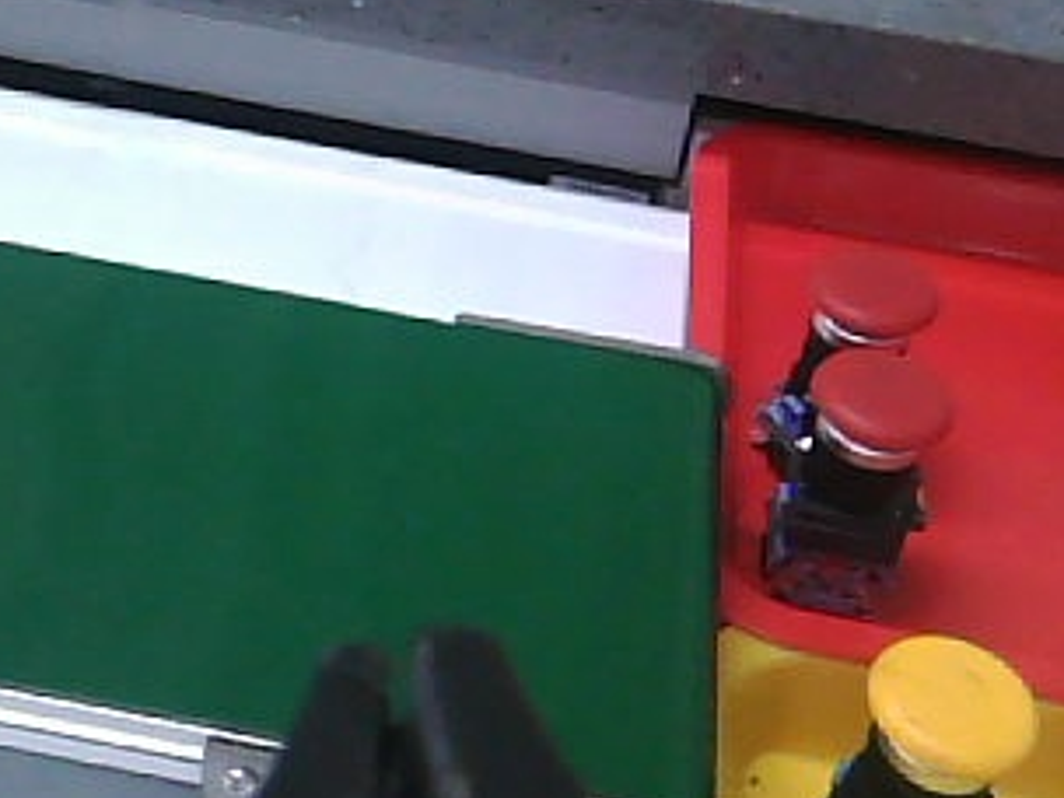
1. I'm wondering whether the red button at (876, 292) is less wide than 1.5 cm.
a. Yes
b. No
b. No
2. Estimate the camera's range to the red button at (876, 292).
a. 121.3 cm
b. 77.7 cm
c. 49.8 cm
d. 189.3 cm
c. 49.8 cm
